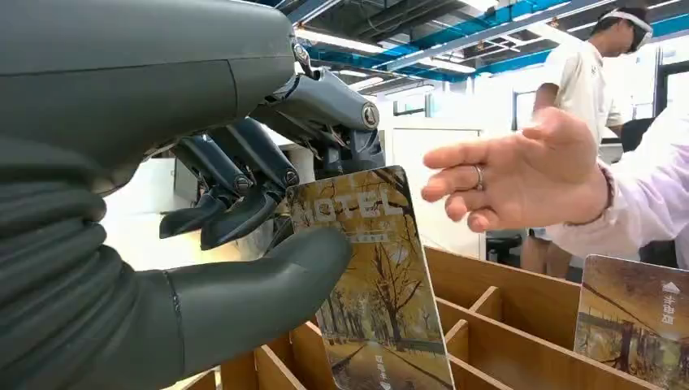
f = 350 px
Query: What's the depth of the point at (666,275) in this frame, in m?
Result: around 0.124m
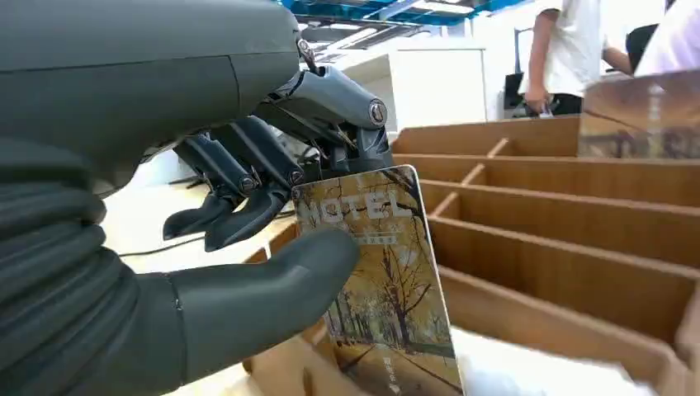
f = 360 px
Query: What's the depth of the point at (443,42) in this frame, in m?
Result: around 0.526m
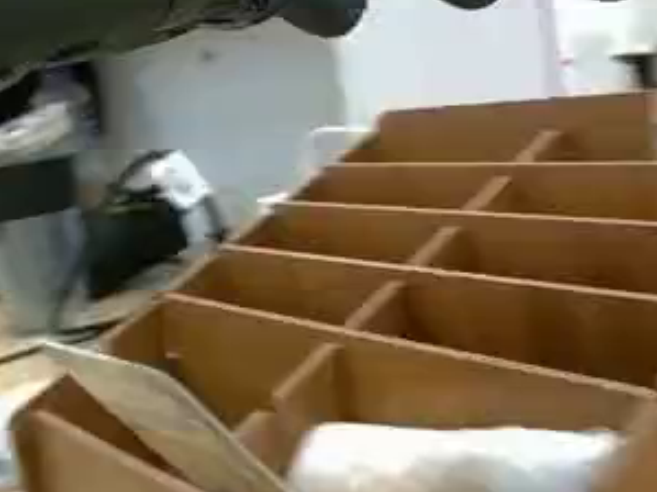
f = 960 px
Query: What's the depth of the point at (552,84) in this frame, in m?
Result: around 0.668m
